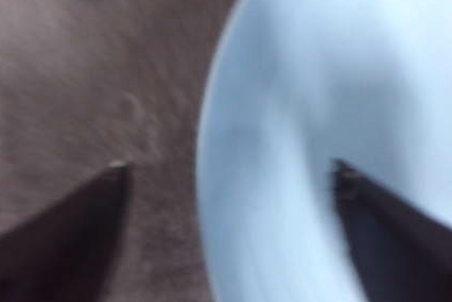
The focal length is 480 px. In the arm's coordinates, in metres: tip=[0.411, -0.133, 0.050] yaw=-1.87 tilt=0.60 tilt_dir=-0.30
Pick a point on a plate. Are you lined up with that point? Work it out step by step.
Plate: at (392, 36)
Going straight down, the gripper lands at: (234, 195)
Error right in the picture ≈ 0.052 m
Error up in the picture ≈ 0.051 m
Picture right, in the arm's axes = (cos(yaw), sin(yaw)) = (cos(-1.87), sin(-1.87)) = (-0.295, -0.956)
Picture up, in the arm's axes = (-sin(yaw), cos(yaw)) = (0.956, -0.295)
Move = error right × picture right + error up × picture up = 0.052 × (-0.295, -0.956) + 0.051 × (0.956, -0.295) = (0.033, -0.065) m
New position = tip + move = (0.411, -0.133) + (0.033, -0.065) = (0.444, -0.198) m
Distance to move = √(0.033² + (-0.065)²) = 0.073 m
Lined up (within 0.02 m)? 0.073 ≥ 0.02, so no
